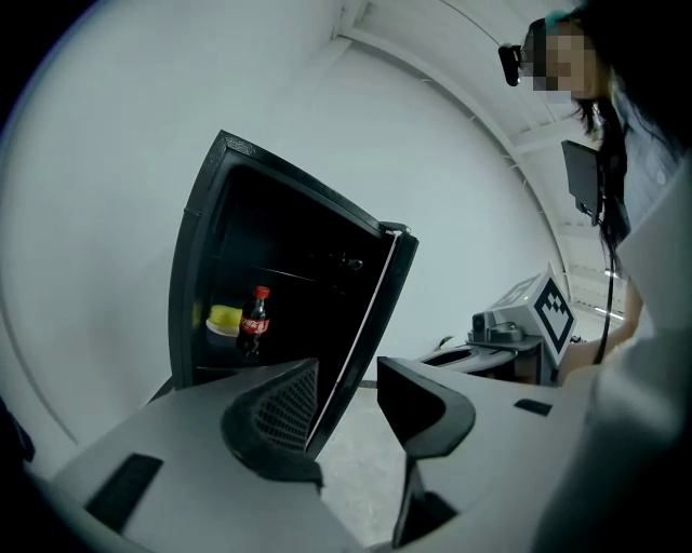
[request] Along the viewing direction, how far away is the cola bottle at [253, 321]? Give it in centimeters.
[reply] 30.1 cm.
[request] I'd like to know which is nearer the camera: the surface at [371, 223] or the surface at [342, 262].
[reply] The surface at [371, 223].
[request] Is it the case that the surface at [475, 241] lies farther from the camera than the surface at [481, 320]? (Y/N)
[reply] Y.
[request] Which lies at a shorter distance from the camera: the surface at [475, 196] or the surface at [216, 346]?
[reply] The surface at [216, 346].
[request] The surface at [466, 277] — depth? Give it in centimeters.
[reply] 118.5 cm.
